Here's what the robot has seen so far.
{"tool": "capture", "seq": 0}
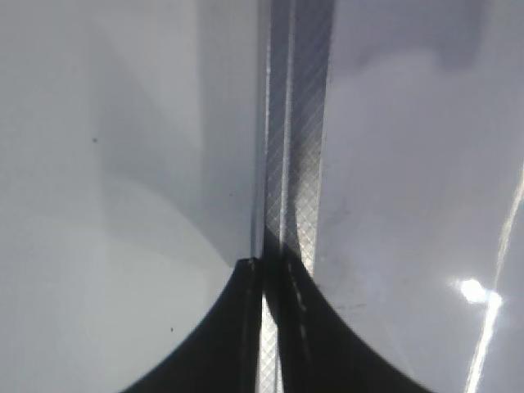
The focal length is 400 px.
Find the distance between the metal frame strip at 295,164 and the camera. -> ~12.2 cm
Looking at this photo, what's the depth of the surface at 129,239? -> ~11.9 cm
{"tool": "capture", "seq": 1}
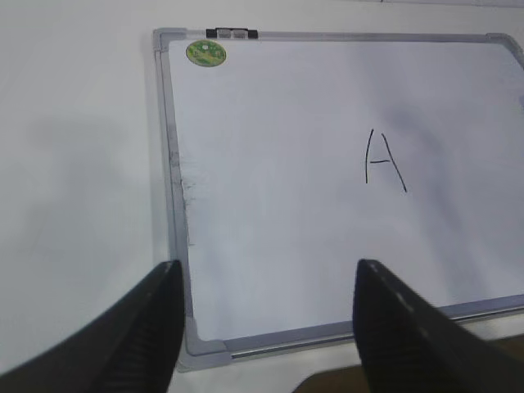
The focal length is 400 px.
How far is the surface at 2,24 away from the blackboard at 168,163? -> ~30.7 cm
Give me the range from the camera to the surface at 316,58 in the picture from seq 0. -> ~11.3 cm
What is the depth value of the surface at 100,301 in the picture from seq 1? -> ~36.0 cm
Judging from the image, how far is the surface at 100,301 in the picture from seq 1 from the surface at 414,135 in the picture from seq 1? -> ~41.9 cm
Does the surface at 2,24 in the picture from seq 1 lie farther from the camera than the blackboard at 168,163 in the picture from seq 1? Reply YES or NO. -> YES
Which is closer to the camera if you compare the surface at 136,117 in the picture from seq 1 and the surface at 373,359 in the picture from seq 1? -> The surface at 373,359 in the picture from seq 1
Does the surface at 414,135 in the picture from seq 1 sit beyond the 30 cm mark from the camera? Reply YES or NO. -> YES
